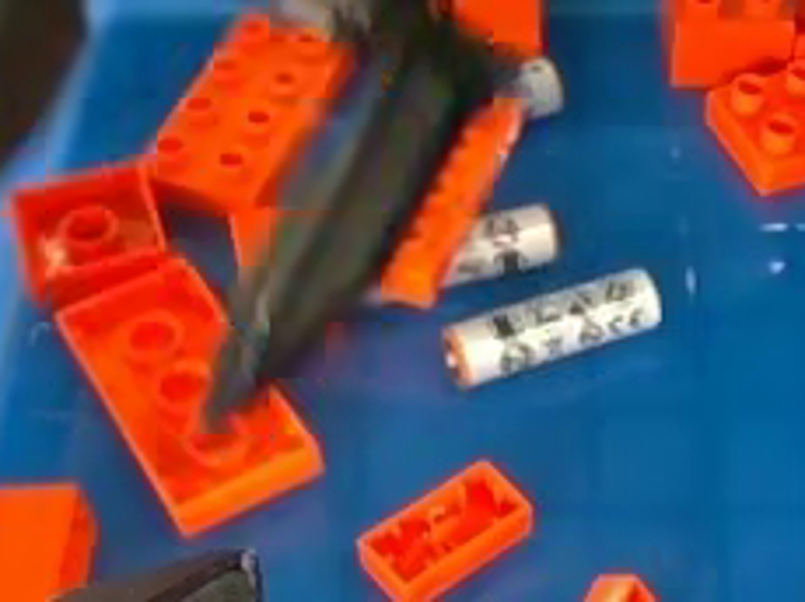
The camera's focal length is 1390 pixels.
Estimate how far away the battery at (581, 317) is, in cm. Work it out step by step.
True size ≈ 4.7 cm
Edge pixels: (446, 360), (657, 294)
Size in pixels = √((657 − 446)² + (360 − 294)²) = 221 px
Distance from the camera = focal length × true size ÷ size in pixels = 1390 × 4.7 ÷ 221 = 29.6 cm
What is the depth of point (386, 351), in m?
0.290
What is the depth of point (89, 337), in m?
0.277
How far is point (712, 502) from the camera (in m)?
0.273
